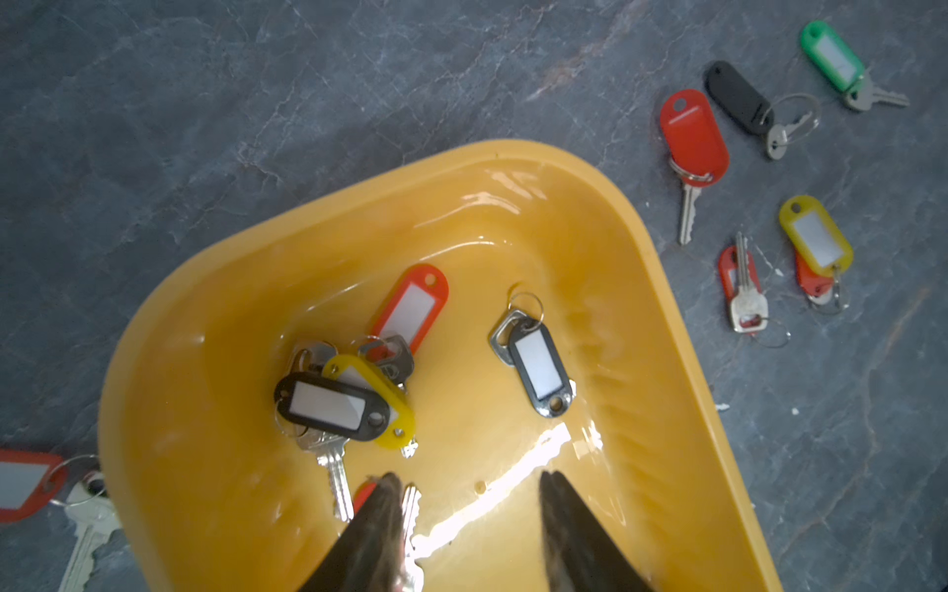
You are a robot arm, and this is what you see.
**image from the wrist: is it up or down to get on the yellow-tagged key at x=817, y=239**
up

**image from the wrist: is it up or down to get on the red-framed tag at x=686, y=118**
up

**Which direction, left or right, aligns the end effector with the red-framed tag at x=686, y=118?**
right

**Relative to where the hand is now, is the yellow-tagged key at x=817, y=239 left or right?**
right

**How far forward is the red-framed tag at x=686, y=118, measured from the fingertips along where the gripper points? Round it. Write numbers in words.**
five inches

